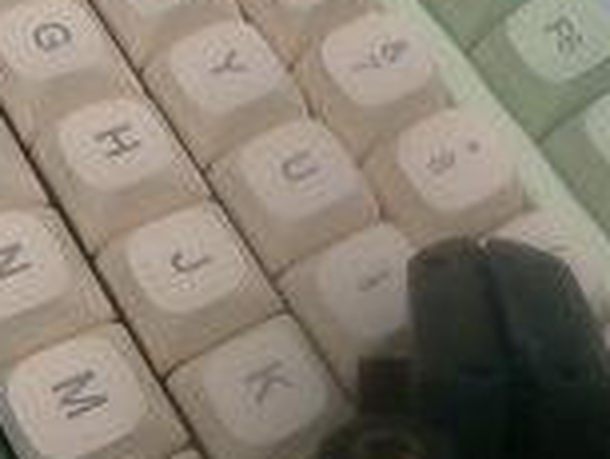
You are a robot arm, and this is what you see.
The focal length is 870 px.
1. How far does point <297, 153> lie from the point of view of this shot in centimetres? A rough figure will do.
12 cm
2. Depth estimate for point <556, 201>, please. Answer in centimetres. A rough figure will do.
12 cm
3. Let me know the depth of point <53, 101>. Answer in centimetres. A rough figure will do.
12 cm
4. Give me the range from the camera to point <277, 453>. Answer in centimetres. A rough figure will do.
10 cm
5. From point <277, 453>, how far is point <320, 297> in centimetres? A rough figure will do.
2 cm
6. Looking at this photo, what's the depth of point <324, 17> in centimetres? A rough figure will do.
13 cm
